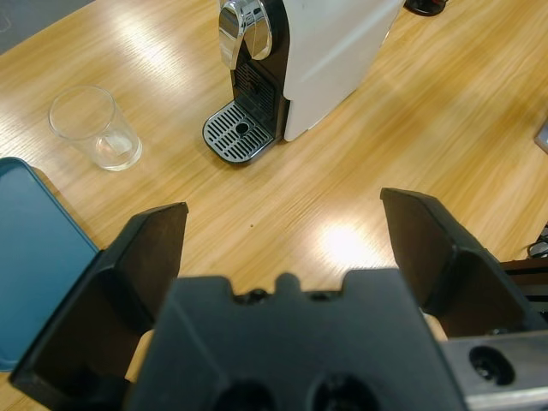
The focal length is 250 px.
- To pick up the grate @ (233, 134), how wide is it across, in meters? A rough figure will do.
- In reality, the grate @ (233, 134) is 0.08m wide.
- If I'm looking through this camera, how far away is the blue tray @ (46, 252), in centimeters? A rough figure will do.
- From the lens, the blue tray @ (46, 252) is about 31cm away.
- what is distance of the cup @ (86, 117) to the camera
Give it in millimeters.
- The range from the camera to the cup @ (86, 117) is 320mm.
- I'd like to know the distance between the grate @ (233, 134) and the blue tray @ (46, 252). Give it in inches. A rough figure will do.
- Straight-line distance, the grate @ (233, 134) to the blue tray @ (46, 252): 11in.
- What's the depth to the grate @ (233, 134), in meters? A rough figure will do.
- The estimated depth of the grate @ (233, 134) from the camera is 0.36m.
